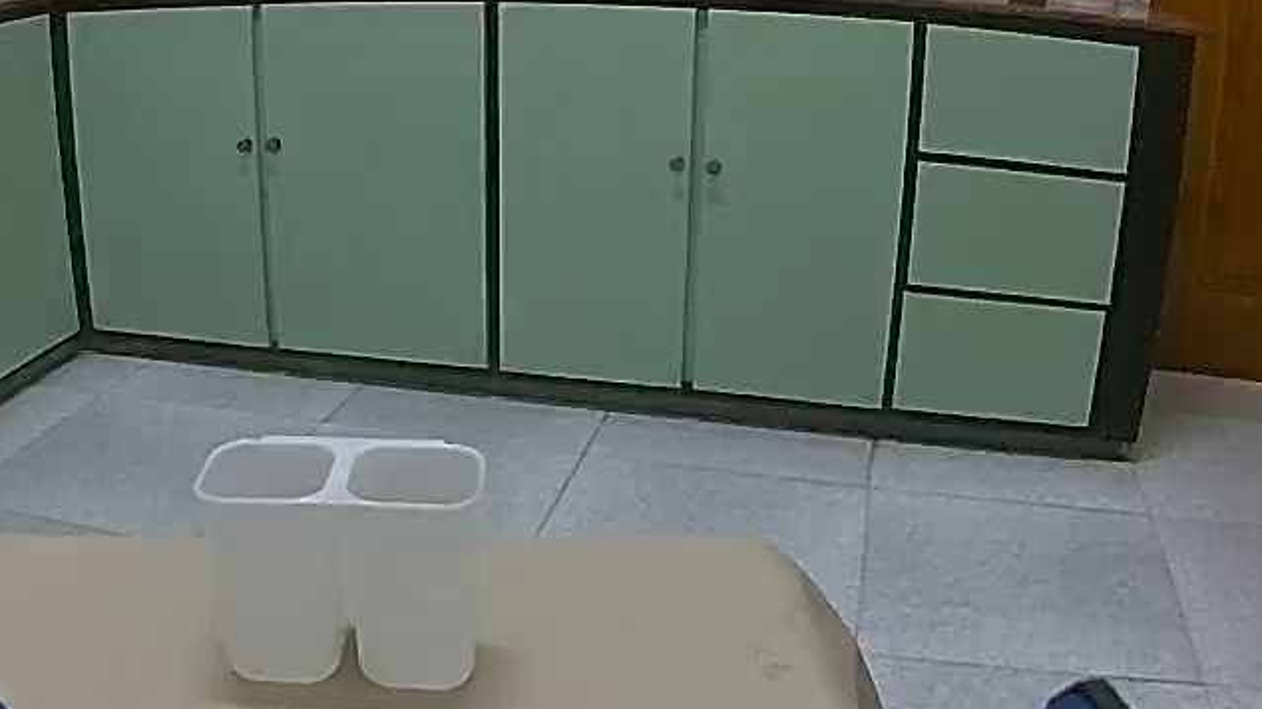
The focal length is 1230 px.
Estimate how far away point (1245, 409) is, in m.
2.26
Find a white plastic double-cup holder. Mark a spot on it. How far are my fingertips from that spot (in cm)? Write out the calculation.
Where the fingertips would meet: at (540, 697), depth ≈ 12.9 cm
White plastic double-cup holder: at (329, 534), depth ≈ 62.9 cm
Ahead = object depth - fingertip depth = 62.9 - 12.9 = 50.0 cm
Right of the fingertips ≈ -10.6 cm
Down from the fingertips ≈ 5.5 cm
Distance = √(ahead² + right² + down²) = √(50.0² + (-10.6)² + 5.5²) = 51.4 cm
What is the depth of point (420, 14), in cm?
210.2
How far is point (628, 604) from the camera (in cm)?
75.4
